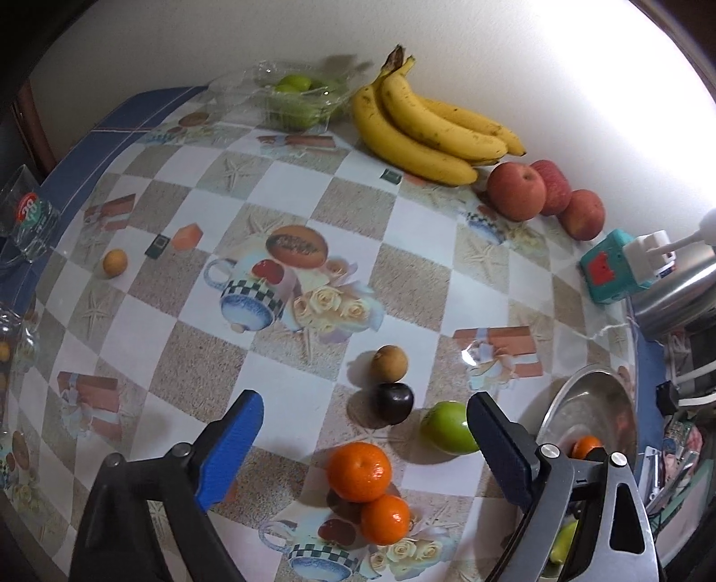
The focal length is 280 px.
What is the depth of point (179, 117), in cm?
26.5
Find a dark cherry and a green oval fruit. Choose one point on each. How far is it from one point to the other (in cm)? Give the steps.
Dark cherry: at (394, 401), depth ~ 17.0 cm
Green oval fruit: at (443, 425), depth ~ 16.2 cm
Difference in the image plane ~ 3.6 cm
Depth difference = 17.0 - 16.2 = 0.8 cm
Straight-line distance = sqrt(difference in the image plane**2 + depth difference**2) = sqrt(3.6**2 + 0.8**2) = 3.7 cm
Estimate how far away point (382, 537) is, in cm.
12.8
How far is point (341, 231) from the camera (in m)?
0.23
